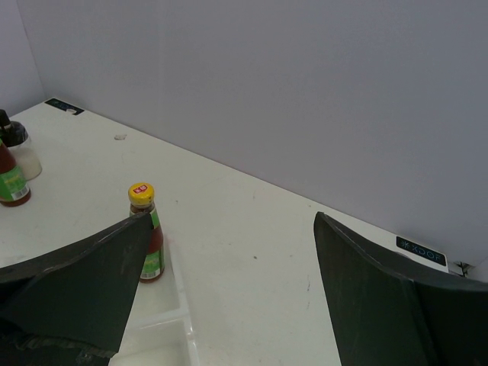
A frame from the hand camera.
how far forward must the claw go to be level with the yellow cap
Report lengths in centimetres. approximately 15.8 centimetres
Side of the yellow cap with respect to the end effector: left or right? left
